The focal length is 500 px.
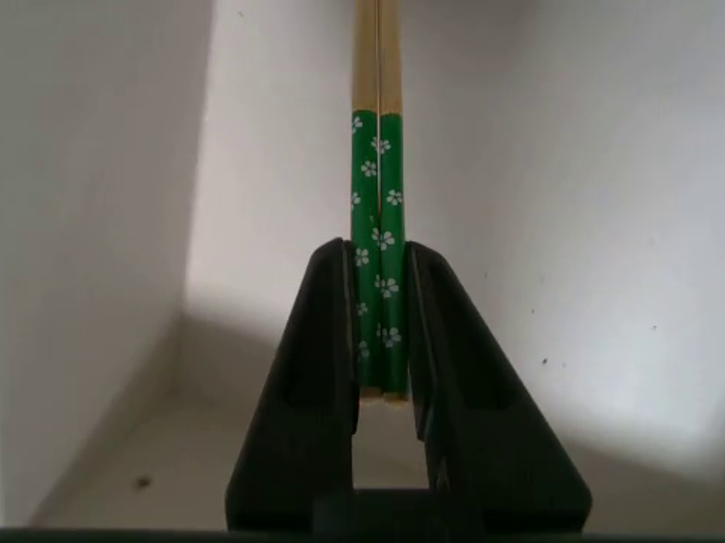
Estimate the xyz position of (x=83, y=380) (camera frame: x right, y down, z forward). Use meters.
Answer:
(-0.131, 0.052, 0.228)

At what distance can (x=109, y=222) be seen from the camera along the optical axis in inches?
8.28

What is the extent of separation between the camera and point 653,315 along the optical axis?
0.25m

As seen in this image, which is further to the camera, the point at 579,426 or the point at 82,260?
the point at 579,426

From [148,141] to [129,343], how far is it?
108mm

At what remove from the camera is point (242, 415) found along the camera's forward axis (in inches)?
12.98

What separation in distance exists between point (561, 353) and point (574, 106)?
0.420ft

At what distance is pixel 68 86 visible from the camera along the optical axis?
16.3cm

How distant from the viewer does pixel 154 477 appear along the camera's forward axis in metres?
0.27

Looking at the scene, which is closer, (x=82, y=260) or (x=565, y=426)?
(x=82, y=260)

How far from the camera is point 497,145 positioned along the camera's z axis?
23.5 centimetres

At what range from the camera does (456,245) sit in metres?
0.26

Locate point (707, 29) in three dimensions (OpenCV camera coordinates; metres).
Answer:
(0.137, -0.096, 0.202)

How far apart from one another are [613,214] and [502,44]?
9.4 centimetres

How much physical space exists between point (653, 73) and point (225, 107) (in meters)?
0.20

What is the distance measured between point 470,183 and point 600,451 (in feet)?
0.57

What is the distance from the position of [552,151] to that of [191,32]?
0.573ft

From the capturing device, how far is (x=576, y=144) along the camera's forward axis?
22.8 centimetres

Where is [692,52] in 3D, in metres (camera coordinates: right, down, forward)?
(0.133, -0.089, 0.206)

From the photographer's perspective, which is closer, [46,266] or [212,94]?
[46,266]

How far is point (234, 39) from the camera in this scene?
0.24 meters
